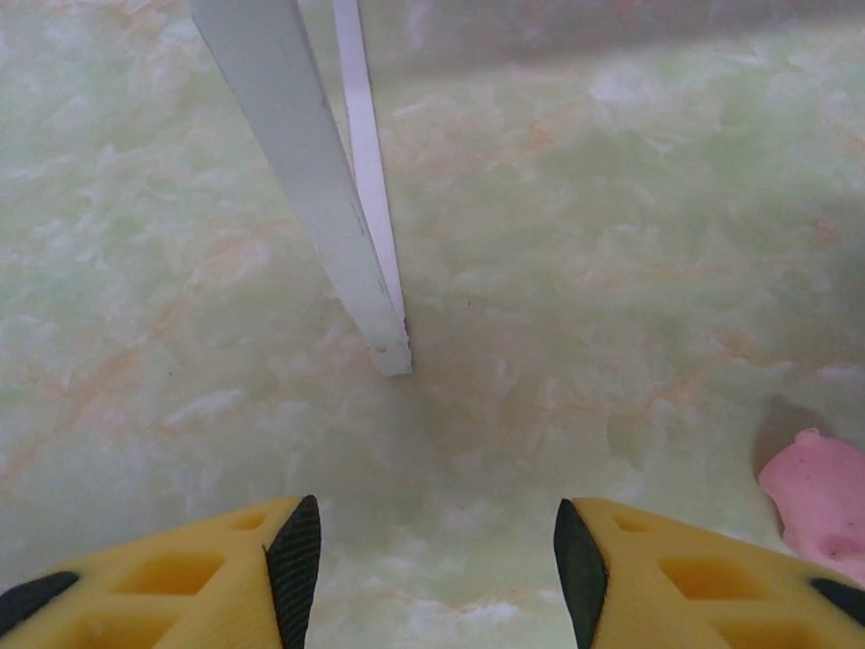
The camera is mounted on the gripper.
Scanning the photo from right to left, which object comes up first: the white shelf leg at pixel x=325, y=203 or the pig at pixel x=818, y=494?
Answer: The pig
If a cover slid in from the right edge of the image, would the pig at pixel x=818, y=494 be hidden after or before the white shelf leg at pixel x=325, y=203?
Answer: Before
